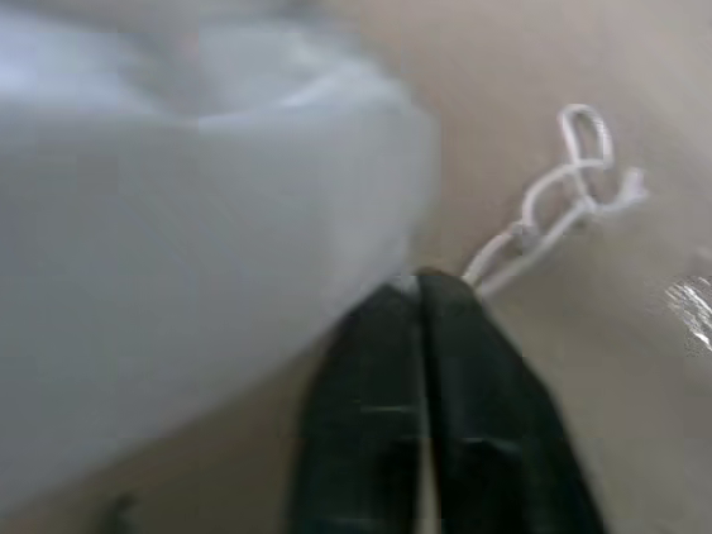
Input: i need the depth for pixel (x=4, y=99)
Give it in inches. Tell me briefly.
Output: The distance from the camera to pixel (x=4, y=99) is 4.6 inches.
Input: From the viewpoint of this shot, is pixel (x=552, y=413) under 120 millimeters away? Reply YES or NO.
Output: YES
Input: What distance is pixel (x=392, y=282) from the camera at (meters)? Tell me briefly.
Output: The estimated depth of pixel (x=392, y=282) from the camera is 0.087 meters.
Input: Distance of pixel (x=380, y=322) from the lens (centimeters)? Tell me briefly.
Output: Seen from the camera, pixel (x=380, y=322) lies at a depth of 7.6 centimeters.
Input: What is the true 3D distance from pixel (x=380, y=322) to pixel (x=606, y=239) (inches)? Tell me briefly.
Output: The estimated distance from pixel (x=606, y=239) to pixel (x=380, y=322) is 3.7 inches.
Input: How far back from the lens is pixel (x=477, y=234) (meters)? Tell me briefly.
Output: Measured from the camera, pixel (x=477, y=234) is 0.117 meters away.
